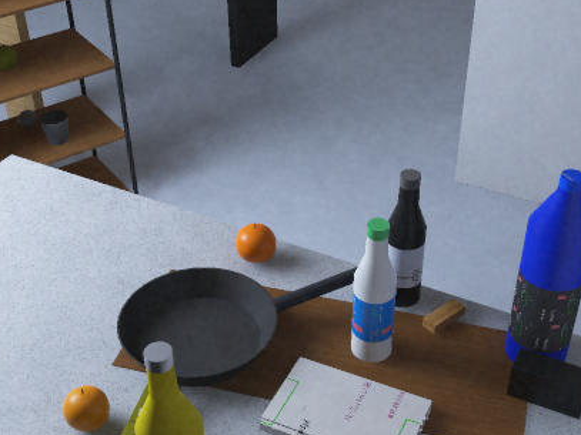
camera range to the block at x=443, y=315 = 1.38 meters.
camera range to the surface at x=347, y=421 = 1.21 meters.
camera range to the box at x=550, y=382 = 1.22 meters.
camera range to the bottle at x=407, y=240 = 1.34 meters.
